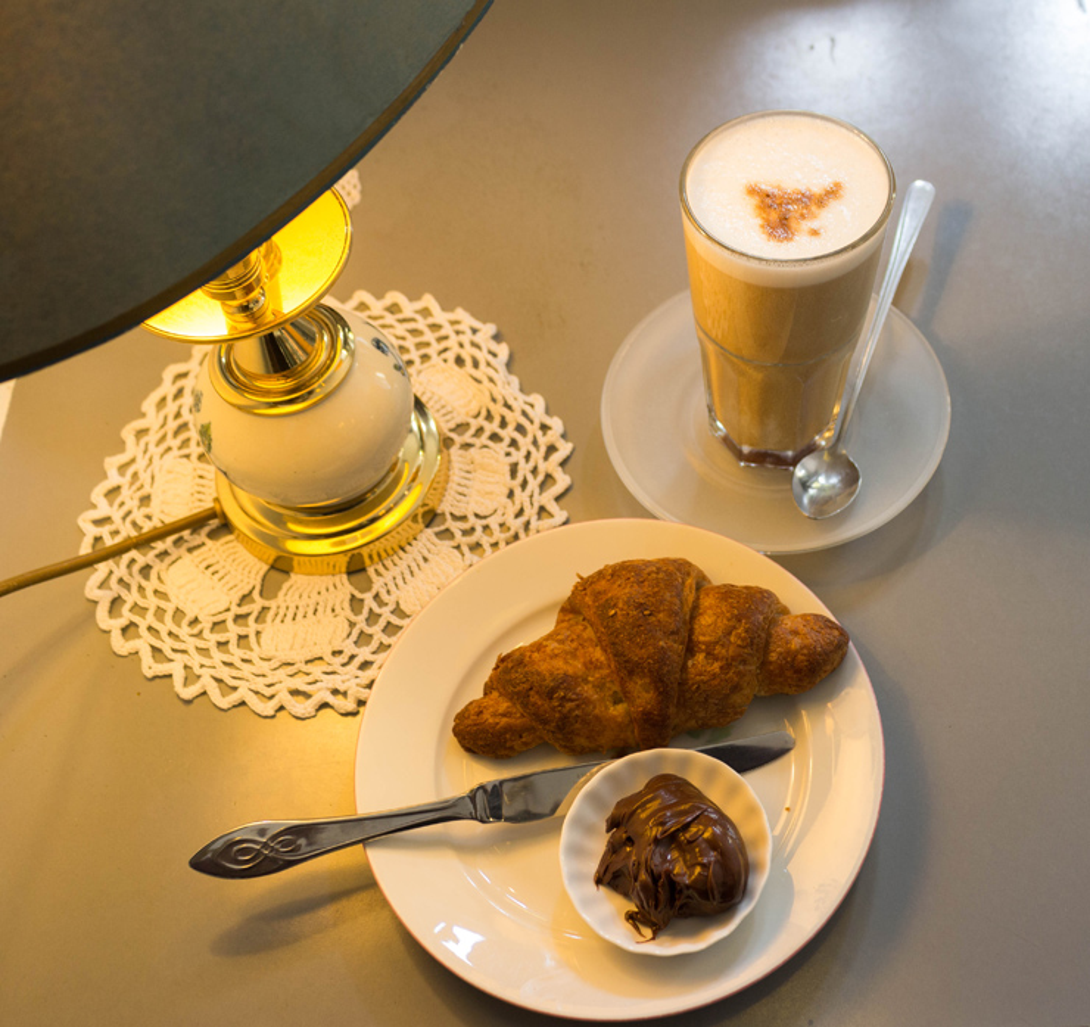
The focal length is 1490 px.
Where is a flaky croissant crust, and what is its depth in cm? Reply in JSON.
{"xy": [645, 662], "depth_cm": 52.3}
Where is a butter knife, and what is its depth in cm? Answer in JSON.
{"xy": [467, 806], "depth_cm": 52.4}
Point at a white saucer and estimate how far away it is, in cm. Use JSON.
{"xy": [763, 495], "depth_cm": 60.7}
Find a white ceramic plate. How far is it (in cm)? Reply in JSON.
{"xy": [519, 865], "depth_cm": 52.7}
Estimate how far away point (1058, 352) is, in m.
0.624
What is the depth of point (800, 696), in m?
0.545
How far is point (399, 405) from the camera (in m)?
0.581
